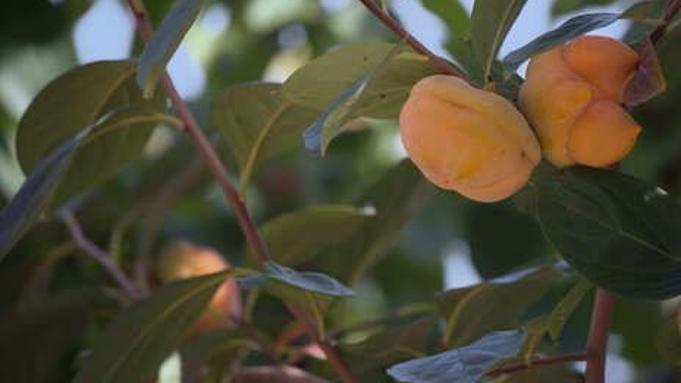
Question: How much farther away does the point at x=234, y=107 sit than the unripe persimmon at pixel x=467, y=138, in cm? Roughly is fine.
Answer: About 26 cm

Question: What's the camera's distance to the red-brown stem at pixel x=539, y=363, in cm? Roughly is fine.
Answer: About 78 cm

Question: how far away is the unripe persimmon at pixel x=467, y=138 from the green leaf at pixel x=623, y=232
Report lengths in cm. Roughly is fine.
Answer: About 9 cm

Question: What distance is the green leaf at pixel x=623, y=232 from the camera at, in cm? Roughly is fine.
Answer: About 74 cm

Question: What's the distance between the red-brown stem at pixel x=539, y=363 and the point at x=665, y=236, in cm? Roughly is fine.
Answer: About 9 cm

Question: How far does the point at x=564, y=107 lie from the point of view of this shot, in cm? Roughly is fine.
Answer: About 71 cm

Question: How far into the scene is the point at x=192, y=3, counting from the camera, in cm? Roughly is fine.
Answer: About 72 cm

